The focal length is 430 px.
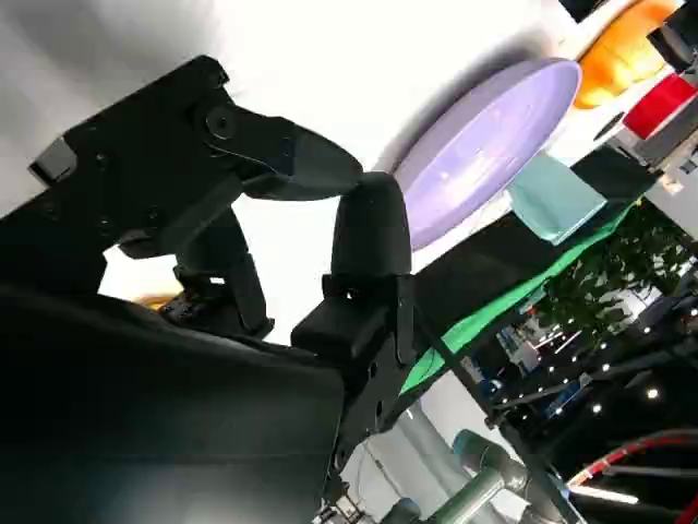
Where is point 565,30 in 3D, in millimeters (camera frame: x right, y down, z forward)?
(149, -164, 293)

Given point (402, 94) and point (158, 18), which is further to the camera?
point (402, 94)

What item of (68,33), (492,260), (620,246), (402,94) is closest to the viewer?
(68,33)

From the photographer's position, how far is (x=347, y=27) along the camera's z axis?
166mm

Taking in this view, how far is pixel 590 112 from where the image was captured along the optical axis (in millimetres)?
527

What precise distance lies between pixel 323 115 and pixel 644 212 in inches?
167.80

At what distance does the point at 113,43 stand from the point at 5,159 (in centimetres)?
4.8

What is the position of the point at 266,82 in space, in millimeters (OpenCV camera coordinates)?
(-32, -70, 162)

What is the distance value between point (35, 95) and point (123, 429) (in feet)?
0.358

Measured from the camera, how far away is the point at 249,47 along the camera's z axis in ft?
0.477

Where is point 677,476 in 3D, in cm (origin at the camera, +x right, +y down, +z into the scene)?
(299.4, 192.5, 386.4)

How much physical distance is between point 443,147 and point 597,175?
3.235 ft

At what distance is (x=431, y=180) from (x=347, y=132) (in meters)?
0.143

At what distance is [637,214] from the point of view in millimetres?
3647

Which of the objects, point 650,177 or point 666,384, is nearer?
point 650,177

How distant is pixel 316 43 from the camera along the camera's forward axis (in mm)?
162

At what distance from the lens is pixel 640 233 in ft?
12.256

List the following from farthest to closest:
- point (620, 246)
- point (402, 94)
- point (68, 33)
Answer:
point (620, 246), point (402, 94), point (68, 33)

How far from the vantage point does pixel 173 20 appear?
0.123 m

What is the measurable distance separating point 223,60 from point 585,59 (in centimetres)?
32.9

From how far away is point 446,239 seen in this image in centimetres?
56.8

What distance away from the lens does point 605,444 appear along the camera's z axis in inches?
177.95

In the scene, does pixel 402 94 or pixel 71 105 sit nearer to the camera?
pixel 71 105
